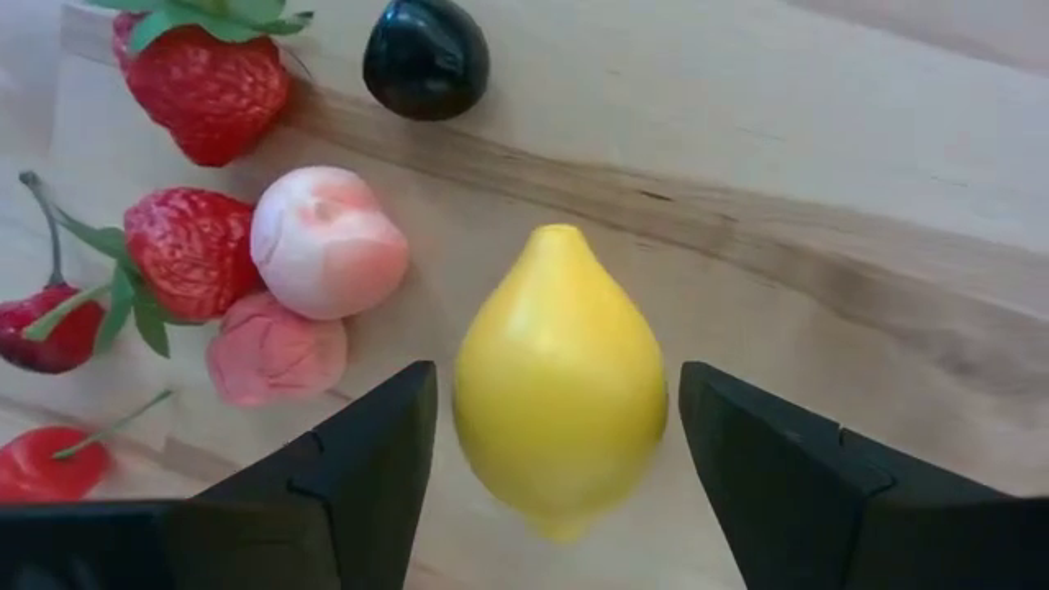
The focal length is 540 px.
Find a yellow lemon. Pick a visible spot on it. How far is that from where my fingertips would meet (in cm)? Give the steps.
Where the fingertips would meet: at (575, 386), depth ≈ 10.9 cm
Yellow lemon: at (559, 381), depth ≈ 9.6 cm
Ahead = object depth − fingertip depth = 9.6 − 10.9 = -1.3 cm
Right of the fingertips ≈ -0.4 cm
Down from the fingertips ≈ -0.3 cm
Distance = √(ahead² + right² + down²) = √((-1.3)² + (-0.4)² + (-0.3)²) = 1.4 cm
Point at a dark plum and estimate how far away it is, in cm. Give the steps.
Location: (425, 53)
Edge pixels: (363, 60), (489, 60)
Span in pixels = 489 − 363 = 126 px
Physical span ≈ 2.6 cm
Distance = focal length × physical span ÷ span in pixels = 540 × 2.6 ÷ 126 = 11.1 cm
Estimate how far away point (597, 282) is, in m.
0.105
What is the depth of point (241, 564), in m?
0.041
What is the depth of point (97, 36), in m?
0.136
